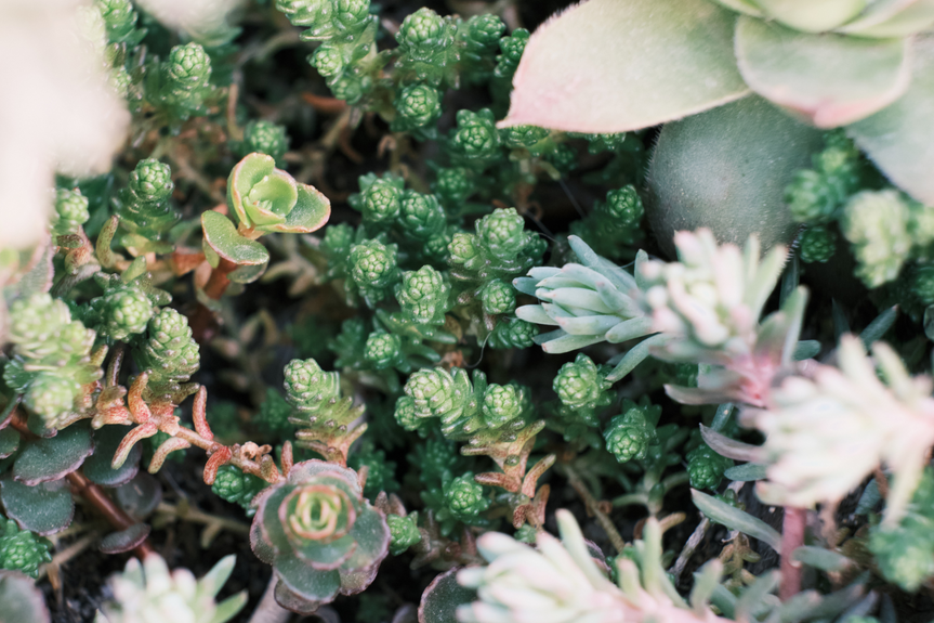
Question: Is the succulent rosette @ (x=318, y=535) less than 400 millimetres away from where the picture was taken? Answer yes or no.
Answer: Yes

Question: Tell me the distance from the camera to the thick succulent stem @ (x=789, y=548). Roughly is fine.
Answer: 173 millimetres

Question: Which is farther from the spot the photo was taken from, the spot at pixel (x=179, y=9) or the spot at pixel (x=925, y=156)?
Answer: The spot at pixel (x=179, y=9)

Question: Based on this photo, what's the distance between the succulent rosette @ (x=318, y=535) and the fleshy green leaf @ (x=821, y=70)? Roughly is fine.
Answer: 112 millimetres

